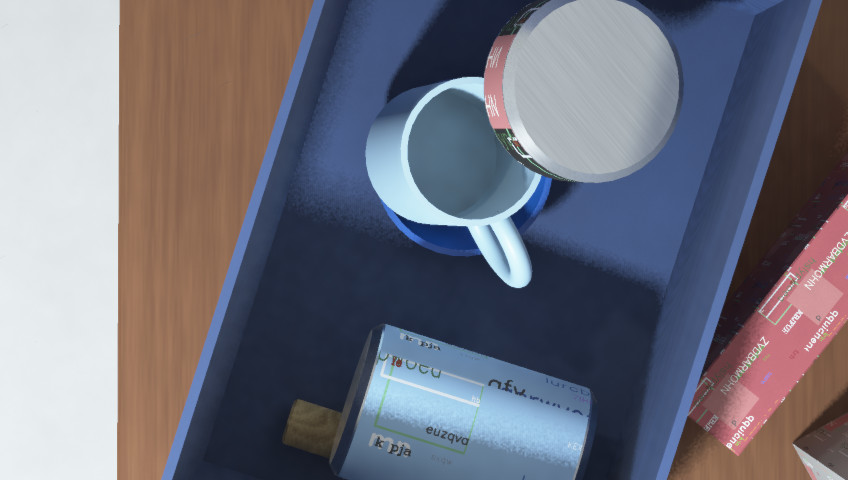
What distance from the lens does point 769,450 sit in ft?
3.510

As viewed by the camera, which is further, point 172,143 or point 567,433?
point 172,143

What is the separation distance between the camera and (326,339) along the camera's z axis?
106.5 centimetres

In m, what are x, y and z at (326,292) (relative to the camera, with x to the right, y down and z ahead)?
(-0.048, 0.026, 1.065)

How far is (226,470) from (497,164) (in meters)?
0.200

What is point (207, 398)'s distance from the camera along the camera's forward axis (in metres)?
0.956

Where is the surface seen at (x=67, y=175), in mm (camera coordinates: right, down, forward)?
(-275, -50, 1668)

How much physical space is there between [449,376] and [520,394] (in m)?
0.034

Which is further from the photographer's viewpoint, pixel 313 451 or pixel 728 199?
pixel 313 451

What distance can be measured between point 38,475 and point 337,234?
0.686 metres

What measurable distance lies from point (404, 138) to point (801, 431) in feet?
0.861

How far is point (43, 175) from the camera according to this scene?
1668mm

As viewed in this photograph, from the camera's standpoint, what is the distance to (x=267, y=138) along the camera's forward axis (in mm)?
1066

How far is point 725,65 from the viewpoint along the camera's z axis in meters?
1.062

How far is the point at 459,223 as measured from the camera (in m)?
0.970

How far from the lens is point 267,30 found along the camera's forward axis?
3.493 ft

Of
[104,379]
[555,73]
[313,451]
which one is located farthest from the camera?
[104,379]

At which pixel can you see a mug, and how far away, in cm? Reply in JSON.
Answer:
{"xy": [452, 170], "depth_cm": 104.3}
